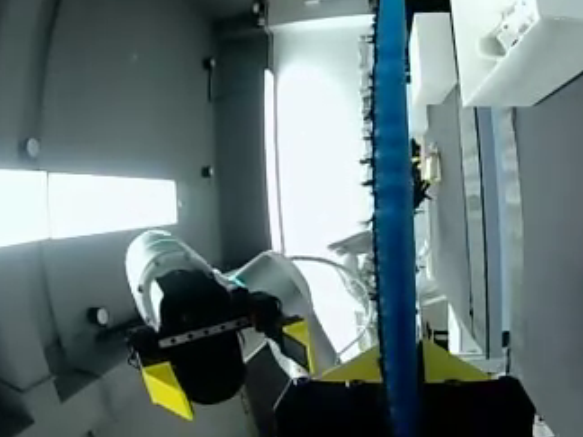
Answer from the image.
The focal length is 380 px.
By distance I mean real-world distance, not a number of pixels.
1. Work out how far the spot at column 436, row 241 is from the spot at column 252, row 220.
Approx. 322 cm
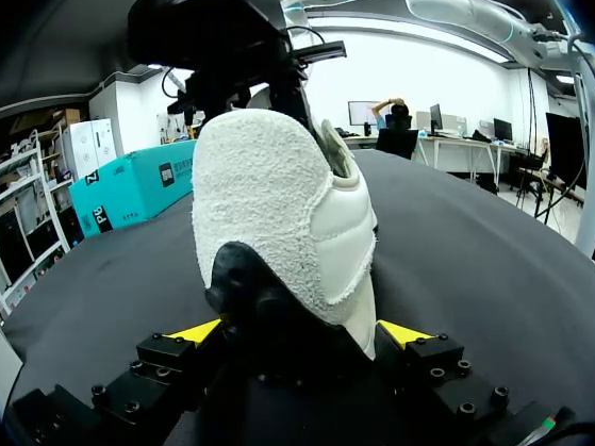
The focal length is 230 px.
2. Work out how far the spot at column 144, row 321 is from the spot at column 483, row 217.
Approx. 39 cm
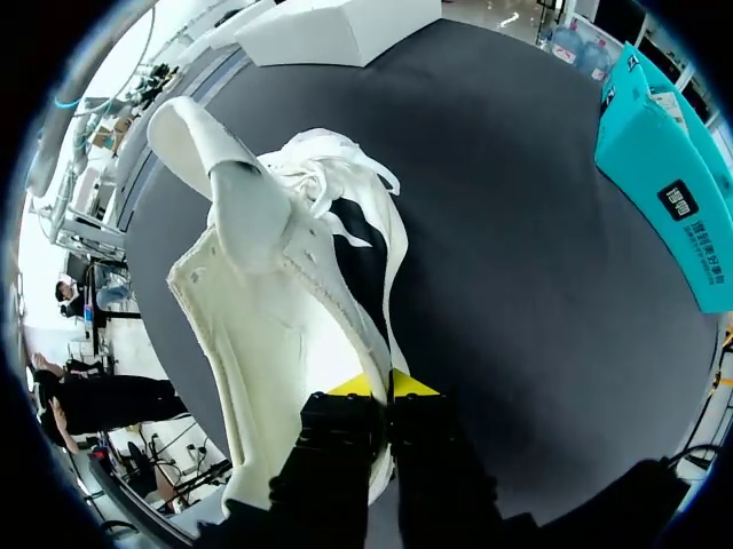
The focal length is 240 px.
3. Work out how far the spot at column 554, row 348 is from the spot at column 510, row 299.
Approx. 8 cm
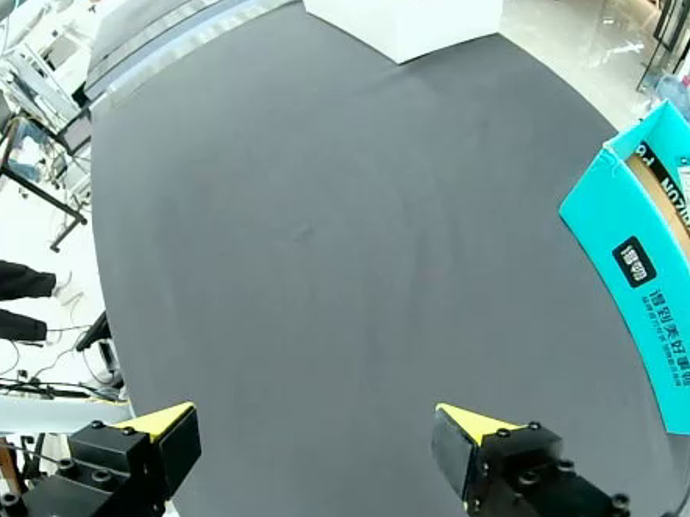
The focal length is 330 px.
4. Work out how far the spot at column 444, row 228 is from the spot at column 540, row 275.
Approx. 14 cm
